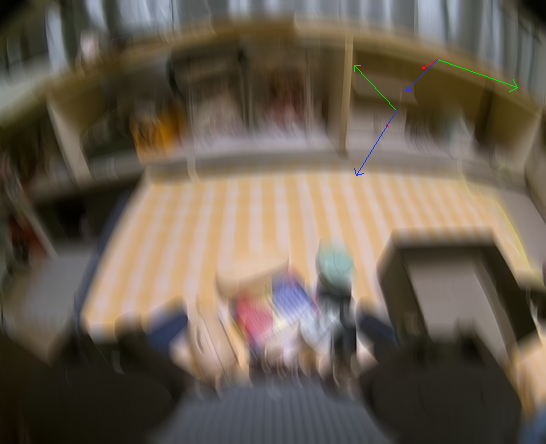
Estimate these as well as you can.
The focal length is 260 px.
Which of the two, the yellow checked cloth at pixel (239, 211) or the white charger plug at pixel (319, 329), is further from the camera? yellow checked cloth
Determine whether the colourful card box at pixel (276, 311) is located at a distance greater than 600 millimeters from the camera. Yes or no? No
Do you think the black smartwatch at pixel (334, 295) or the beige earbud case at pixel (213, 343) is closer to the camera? beige earbud case
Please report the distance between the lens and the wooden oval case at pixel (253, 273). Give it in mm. 300
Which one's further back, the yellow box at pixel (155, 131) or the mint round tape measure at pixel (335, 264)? yellow box
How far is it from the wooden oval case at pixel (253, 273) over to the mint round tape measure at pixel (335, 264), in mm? 105
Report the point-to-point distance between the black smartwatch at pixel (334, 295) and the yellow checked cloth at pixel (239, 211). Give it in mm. 195
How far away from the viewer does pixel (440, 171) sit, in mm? 521
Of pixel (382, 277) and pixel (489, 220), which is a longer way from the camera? pixel (489, 220)
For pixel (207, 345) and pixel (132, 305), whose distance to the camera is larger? pixel (132, 305)
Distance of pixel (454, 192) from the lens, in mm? 420
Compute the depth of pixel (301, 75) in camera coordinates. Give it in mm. 457
